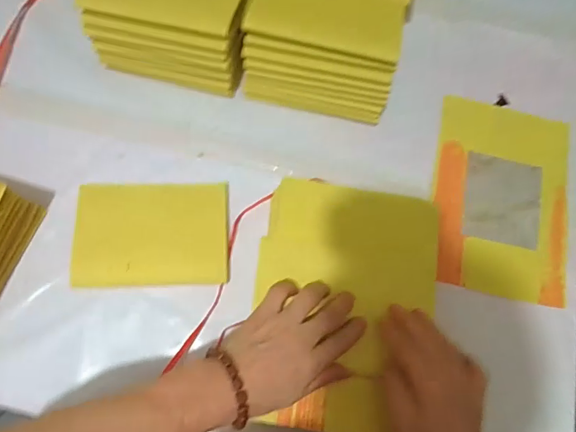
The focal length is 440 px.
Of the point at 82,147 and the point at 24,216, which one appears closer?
the point at 24,216

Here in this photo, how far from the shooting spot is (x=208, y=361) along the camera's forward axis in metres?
0.330

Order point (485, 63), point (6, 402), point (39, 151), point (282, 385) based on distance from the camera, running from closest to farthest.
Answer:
point (282, 385) < point (6, 402) < point (39, 151) < point (485, 63)

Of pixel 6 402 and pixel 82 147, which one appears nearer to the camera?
pixel 6 402

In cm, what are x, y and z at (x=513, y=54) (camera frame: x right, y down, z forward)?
(28.2, -20.3, 56.9)

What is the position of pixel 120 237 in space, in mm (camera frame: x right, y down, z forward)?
(-179, 23, 467)

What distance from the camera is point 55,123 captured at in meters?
0.512

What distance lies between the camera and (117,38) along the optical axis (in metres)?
0.487

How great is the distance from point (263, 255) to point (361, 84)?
0.732 ft

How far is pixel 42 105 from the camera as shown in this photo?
0.514 meters

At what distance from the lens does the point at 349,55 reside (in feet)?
1.539

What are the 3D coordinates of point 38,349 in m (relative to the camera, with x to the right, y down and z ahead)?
(-0.262, 0.140, 0.453)

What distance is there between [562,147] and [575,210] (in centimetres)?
7.6

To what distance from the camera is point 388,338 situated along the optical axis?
0.378m

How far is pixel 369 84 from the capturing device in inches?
19.16

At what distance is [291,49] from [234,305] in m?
0.280

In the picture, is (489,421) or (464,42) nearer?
(489,421)

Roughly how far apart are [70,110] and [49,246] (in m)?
0.165

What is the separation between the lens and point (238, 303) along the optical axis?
0.465m

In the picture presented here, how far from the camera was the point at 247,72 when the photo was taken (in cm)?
49.6

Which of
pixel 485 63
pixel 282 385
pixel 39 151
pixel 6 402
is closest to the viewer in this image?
pixel 282 385

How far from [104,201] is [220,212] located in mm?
123

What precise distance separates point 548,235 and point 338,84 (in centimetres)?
29.5
